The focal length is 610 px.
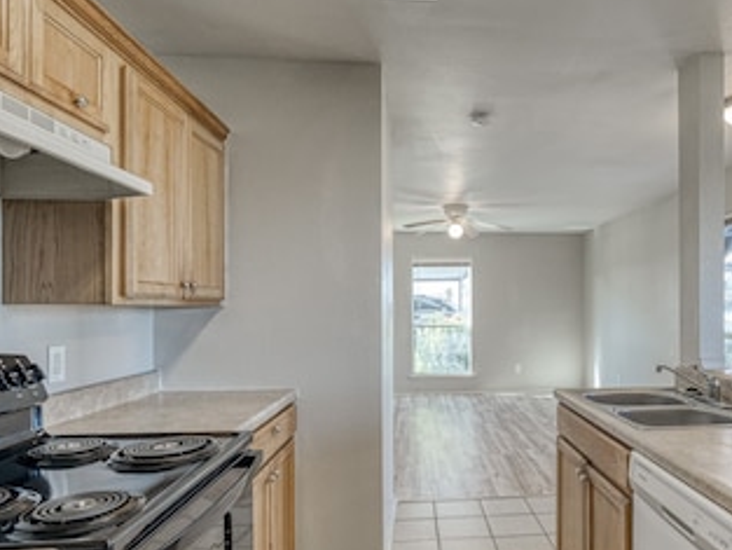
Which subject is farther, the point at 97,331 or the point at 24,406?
the point at 97,331

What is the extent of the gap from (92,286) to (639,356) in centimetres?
577

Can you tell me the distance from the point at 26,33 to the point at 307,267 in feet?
4.67

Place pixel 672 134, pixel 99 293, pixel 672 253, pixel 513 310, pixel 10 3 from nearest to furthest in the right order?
pixel 10 3, pixel 99 293, pixel 672 134, pixel 672 253, pixel 513 310

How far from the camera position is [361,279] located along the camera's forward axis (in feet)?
9.33

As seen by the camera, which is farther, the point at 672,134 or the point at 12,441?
the point at 672,134

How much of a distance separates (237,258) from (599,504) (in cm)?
187

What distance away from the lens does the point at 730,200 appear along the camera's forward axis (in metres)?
4.61

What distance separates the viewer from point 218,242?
9.21 ft

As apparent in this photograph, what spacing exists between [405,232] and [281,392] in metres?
5.85

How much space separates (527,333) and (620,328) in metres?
1.65

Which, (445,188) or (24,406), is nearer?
(24,406)

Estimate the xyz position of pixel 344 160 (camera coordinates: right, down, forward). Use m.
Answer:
(-0.06, -0.51, 2.88)

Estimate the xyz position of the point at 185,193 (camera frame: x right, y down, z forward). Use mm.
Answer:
(-646, -298, 2502)

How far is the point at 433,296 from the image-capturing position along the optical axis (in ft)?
28.0

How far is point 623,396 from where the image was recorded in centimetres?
237

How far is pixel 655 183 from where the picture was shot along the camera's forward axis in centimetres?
513

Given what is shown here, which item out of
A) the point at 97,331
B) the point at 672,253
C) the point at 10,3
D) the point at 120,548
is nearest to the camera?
the point at 120,548

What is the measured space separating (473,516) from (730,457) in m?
2.45

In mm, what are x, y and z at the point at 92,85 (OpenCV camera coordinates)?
(-751, -533, 1968)

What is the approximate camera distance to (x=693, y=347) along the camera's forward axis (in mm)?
2562

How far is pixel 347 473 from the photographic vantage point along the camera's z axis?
2790mm

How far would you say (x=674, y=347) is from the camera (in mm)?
5451
